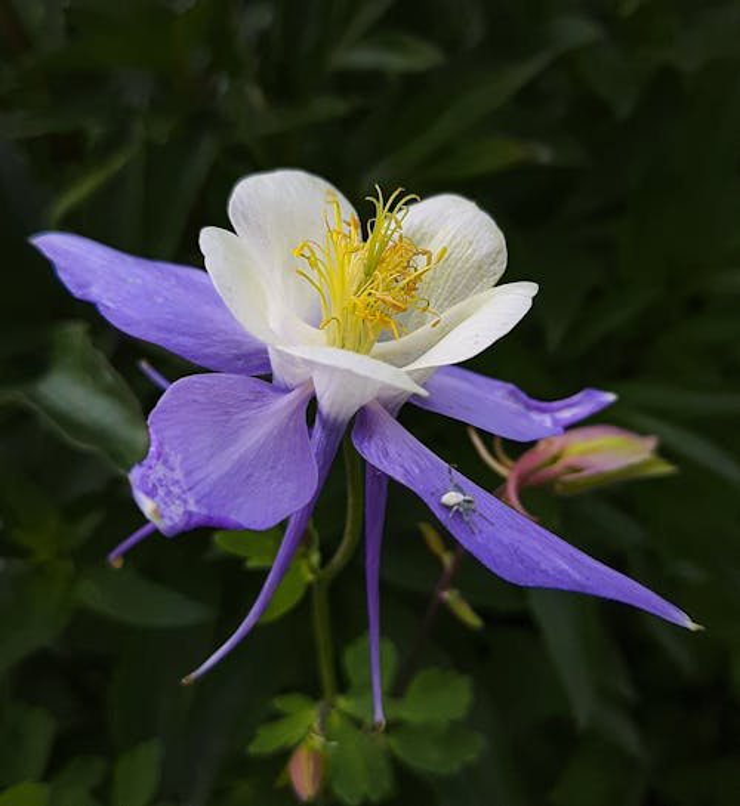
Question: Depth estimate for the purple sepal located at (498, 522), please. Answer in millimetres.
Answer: Its depth is about 158 mm.

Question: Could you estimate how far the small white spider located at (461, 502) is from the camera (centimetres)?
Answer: That's 15.8 cm.

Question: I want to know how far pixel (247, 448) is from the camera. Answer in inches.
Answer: I'd estimate 6.2 in.

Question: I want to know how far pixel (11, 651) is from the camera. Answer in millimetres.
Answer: Roughly 218 mm.

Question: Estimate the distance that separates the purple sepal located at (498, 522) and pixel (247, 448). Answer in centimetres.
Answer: That's roughly 2.7 cm.

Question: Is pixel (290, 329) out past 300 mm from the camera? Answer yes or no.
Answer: No

